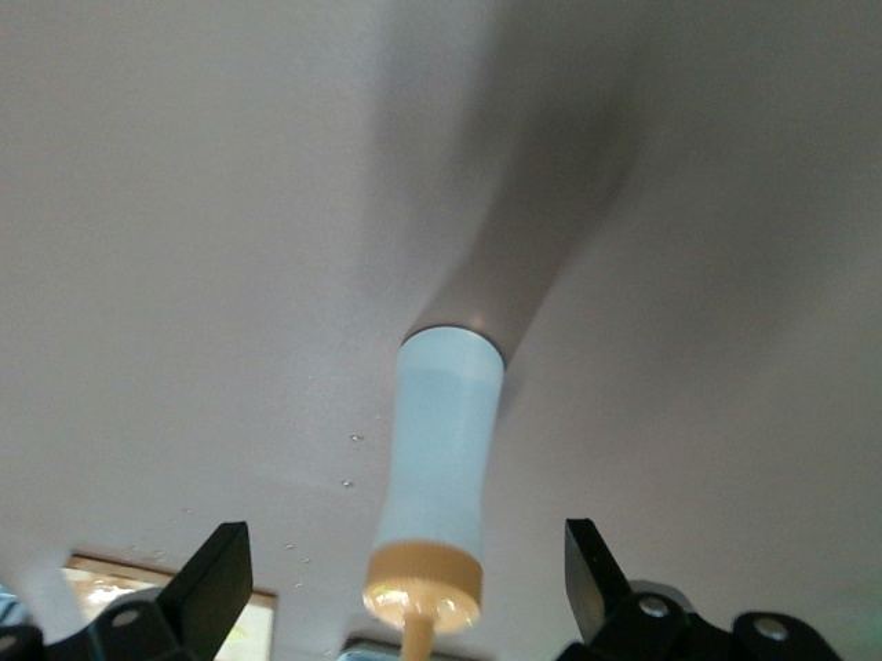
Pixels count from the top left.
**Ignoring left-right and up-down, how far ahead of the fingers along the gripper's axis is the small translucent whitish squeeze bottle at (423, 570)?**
About 5.8 cm.

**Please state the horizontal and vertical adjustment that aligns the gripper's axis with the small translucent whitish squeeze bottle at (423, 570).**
0.3 cm right, 4.9 cm down.

